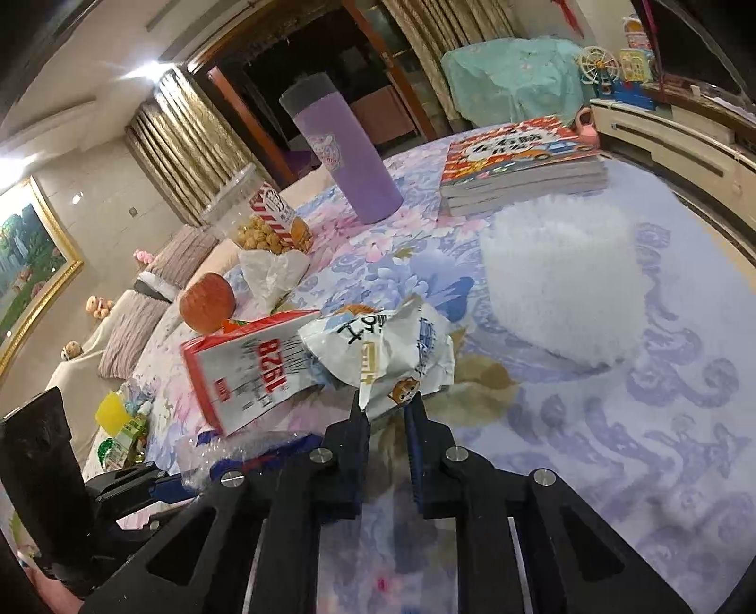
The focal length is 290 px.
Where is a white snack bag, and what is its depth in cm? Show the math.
Position in the image: (392, 354)
Endpoints: (367, 313), (406, 401)
Apparent size = √((406 − 367)² + (401 − 313)²) = 96 px
True size ≈ 4.0 cm
Depth = focal length × true size ÷ apparent size = 290 × 4.0 ÷ 96 = 12.1 cm
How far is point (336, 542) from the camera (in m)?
0.110
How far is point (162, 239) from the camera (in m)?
2.127
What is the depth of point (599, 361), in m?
0.102
